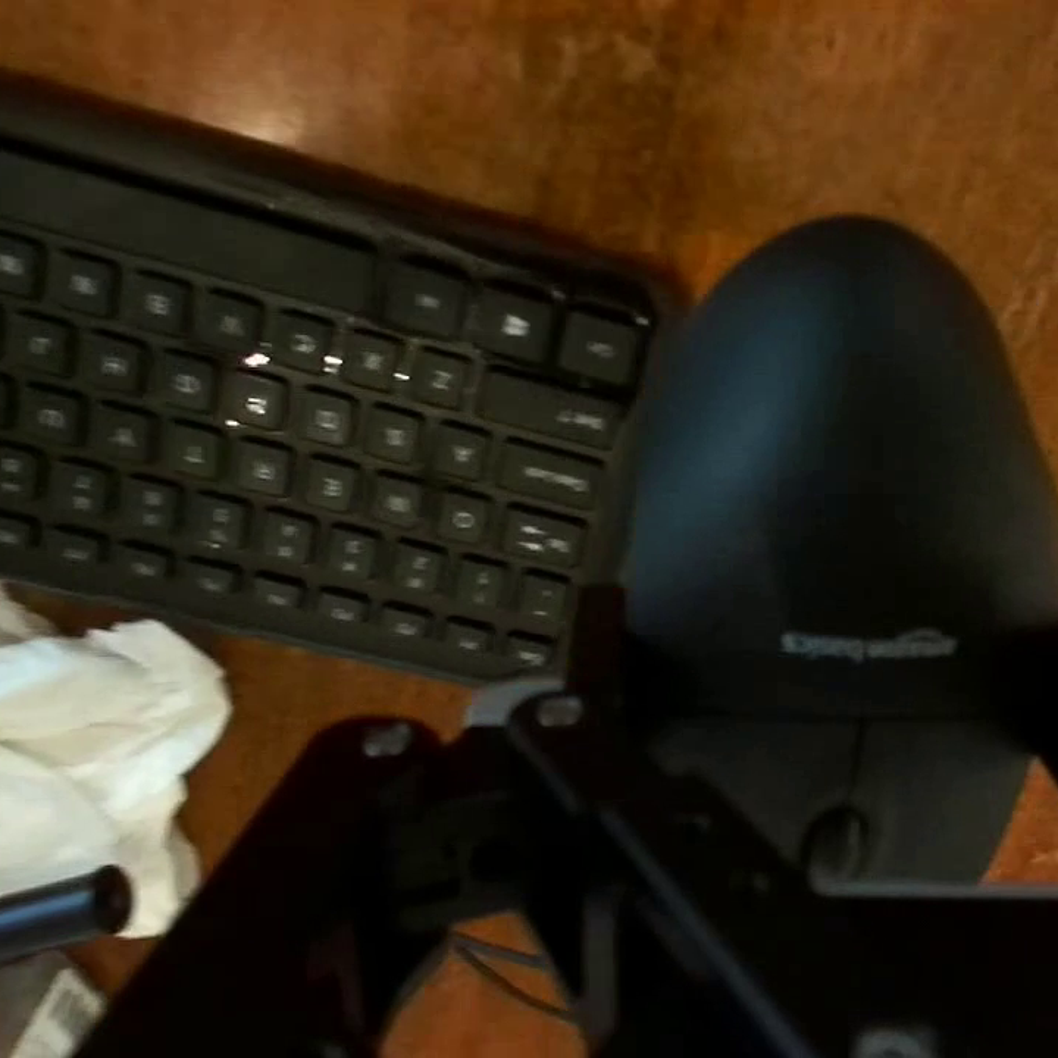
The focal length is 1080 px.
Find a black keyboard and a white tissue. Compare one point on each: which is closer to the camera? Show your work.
Black keyboard: at (100, 362), depth ≈ 28.9 cm
White tissue: at (41, 729), depth ≈ 34.1 cm
Comparison: 28.9 < 34.1
Closer: black keyboard
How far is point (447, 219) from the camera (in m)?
0.288
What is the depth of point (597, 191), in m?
0.293
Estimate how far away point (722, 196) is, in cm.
29.5
